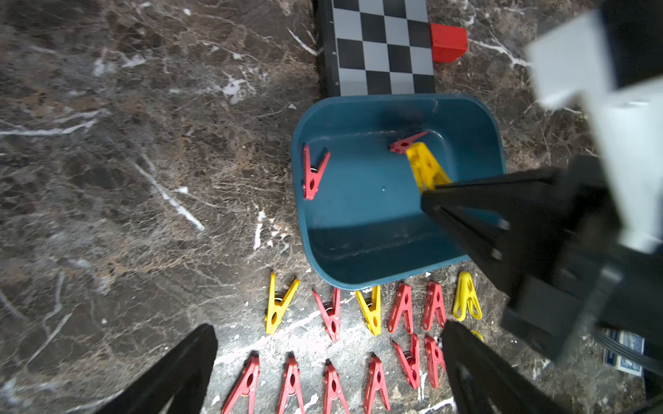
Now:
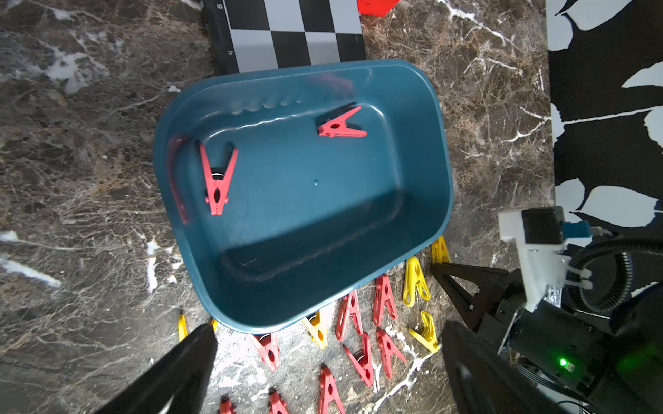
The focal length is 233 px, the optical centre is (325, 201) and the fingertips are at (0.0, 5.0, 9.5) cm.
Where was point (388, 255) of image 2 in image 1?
[441, 256]
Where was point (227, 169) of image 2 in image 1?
[320, 167]
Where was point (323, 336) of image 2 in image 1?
[378, 324]
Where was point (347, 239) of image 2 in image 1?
[404, 242]
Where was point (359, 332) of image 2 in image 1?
[409, 332]
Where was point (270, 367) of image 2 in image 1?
[331, 338]
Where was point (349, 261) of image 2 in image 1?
[408, 256]
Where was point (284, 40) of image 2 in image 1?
[374, 77]
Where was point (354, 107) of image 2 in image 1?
[420, 131]
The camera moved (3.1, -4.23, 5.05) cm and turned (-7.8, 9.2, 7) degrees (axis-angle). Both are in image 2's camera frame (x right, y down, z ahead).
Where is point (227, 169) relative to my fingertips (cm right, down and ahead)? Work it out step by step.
Match in image 1: (320, 167)
Lens distortion: small
Corrected for the turn = (320, 167) rotated by (7.8, -9.2, -7) degrees = (275, 136)
Shift in x = 275 − 227 = 48 px
Pixels from centre = 275 − 325 = -50 px
Depth = (focal length × move right − pixels from centre × move ahead) ÷ shift = (233 × 3.1 − (-50) × 5.05) ÷ 48 = (722.3 − (-252.5)) ÷ 48 = 974.8 ÷ 48 = 20.3 cm
Right of the camera ≈ -8.6 cm
Down from the camera ≈ -2.6 cm
From the fingertips = (right, down, depth) − fingertips = (-8.6, -2.6, 20.3) − (0.0, 5.0, 9.5) = (-8.6, -7.6, 10.8) cm
Is that point where the fingertips would close? no
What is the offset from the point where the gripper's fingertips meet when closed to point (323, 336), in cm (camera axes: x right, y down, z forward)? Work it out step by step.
Match in image 1: (378, 324)
Lens distortion: small
Corrected for the turn = (378, 324) rotated by (7.8, -9.2, -7) degrees = (349, 279)
Shift in y = 279 − 336 = -57 px
Pixels from centre = 279 − 201 = 78 px
Depth = (focal length × move down − pixels from centre × move ahead) ÷ shift = (233 × (-4.23) − 78 × 5.05) ÷ (-57) = (-985.59 − 393.9) ÷ (-57) = -1379.49 ÷ (-57) = 24.2 cm
Right of the camera ≈ -0.2 cm
Down from the camera ≈ 13.2 cm
From the fingertips = (right, down, depth) − fingertips = (-0.2, 13.2, 24.2) − (0.0, 5.0, 9.5) = (-0.2, 8.2, 14.7) cm
Is that point where the fingertips would close? no
